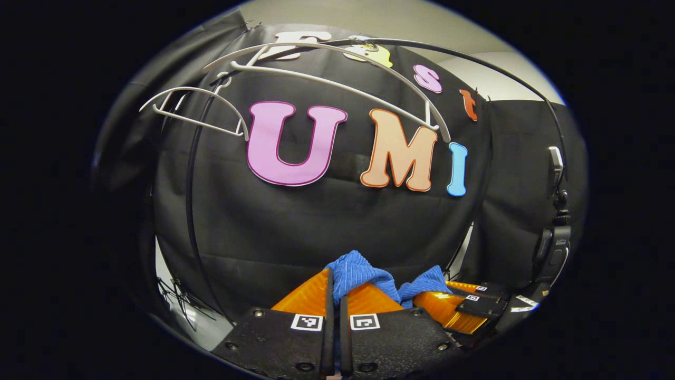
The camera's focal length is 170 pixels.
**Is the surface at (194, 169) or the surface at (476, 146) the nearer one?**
The surface at (194, 169)

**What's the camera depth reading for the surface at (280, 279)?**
About 49.7 cm

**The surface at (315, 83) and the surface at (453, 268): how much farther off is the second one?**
About 53.4 cm

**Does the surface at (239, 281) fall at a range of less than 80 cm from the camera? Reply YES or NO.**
YES

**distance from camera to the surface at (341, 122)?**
About 48.1 cm

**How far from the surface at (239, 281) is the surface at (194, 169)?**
About 47.7 cm

